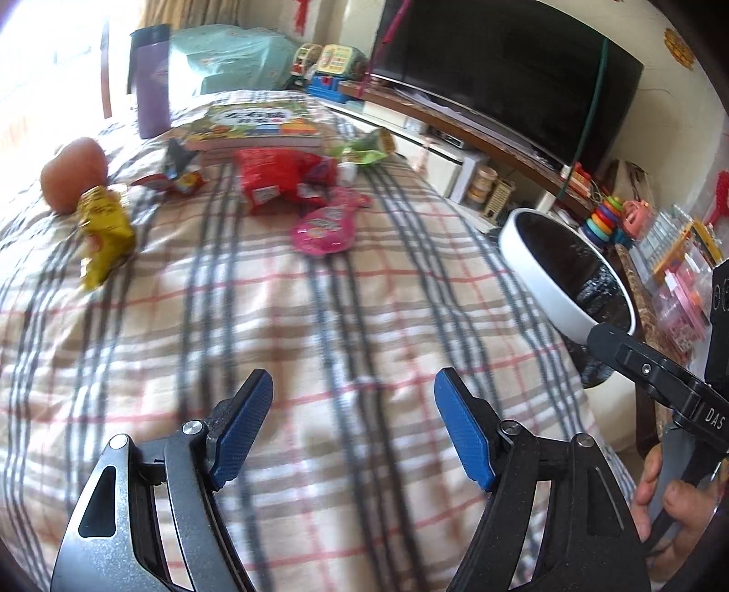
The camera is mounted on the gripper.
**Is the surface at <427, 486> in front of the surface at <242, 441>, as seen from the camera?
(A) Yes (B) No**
(B)

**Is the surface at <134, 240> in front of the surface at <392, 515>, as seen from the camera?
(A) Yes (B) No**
(B)

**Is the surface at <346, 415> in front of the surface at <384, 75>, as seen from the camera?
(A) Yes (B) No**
(A)

